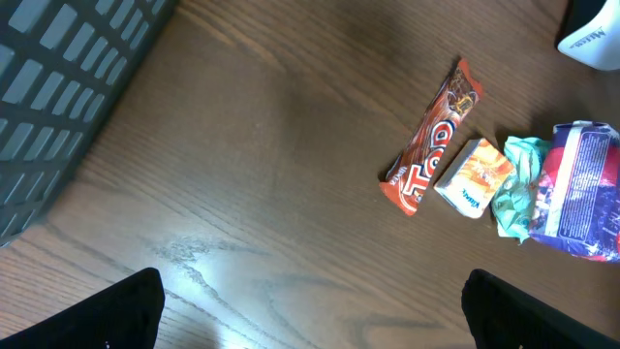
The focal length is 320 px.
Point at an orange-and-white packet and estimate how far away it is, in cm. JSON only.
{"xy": [410, 174], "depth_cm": 32.9}
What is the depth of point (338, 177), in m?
0.344
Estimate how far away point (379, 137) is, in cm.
35.1
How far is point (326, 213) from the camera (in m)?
0.342
